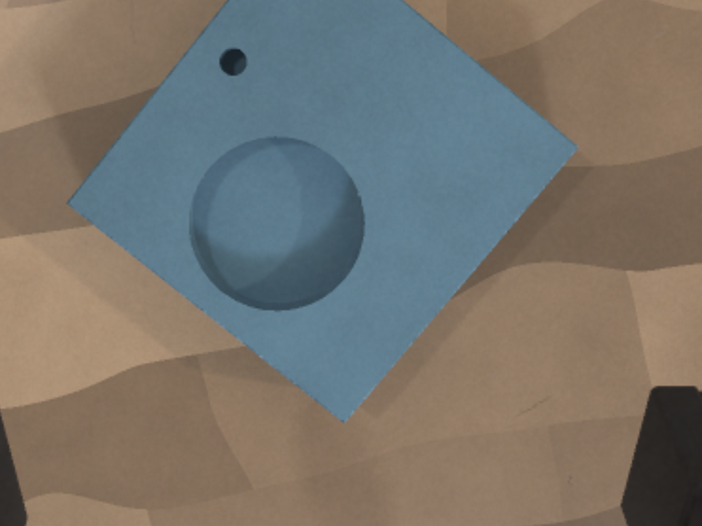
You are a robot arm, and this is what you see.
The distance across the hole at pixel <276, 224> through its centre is 39 millimetres.
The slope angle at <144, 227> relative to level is 0°.
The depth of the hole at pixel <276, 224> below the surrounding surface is 8 millimetres.
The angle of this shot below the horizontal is 80°.
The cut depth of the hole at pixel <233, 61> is 7 millimetres.
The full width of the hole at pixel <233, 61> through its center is 6 millimetres.
